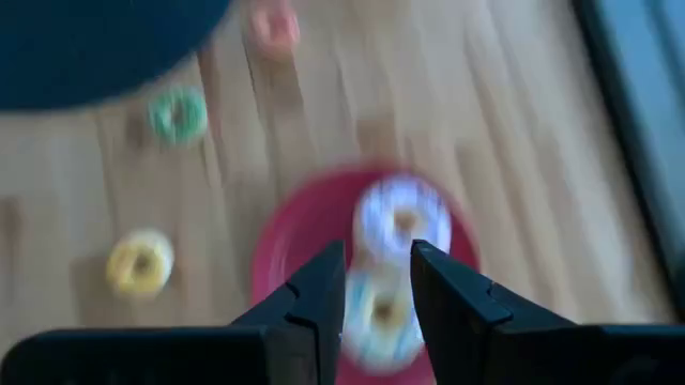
distance the red plate at pixel (310,222) to the green-iced donut at pixel (177,111)	6 inches
the yellow-white donut at pixel (141,257) camera distance	11 inches
the green-iced donut at pixel (177,111)_width	2 inches
